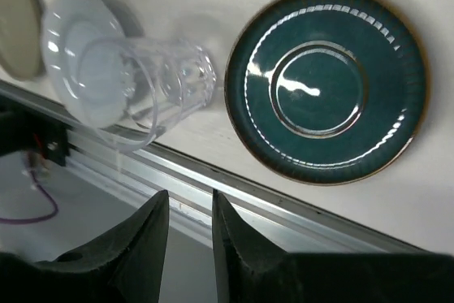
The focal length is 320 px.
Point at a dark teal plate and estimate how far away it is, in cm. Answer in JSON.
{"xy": [326, 80], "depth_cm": 22.6}
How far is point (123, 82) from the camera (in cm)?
33.3
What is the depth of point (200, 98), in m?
0.286
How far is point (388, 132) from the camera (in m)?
0.213
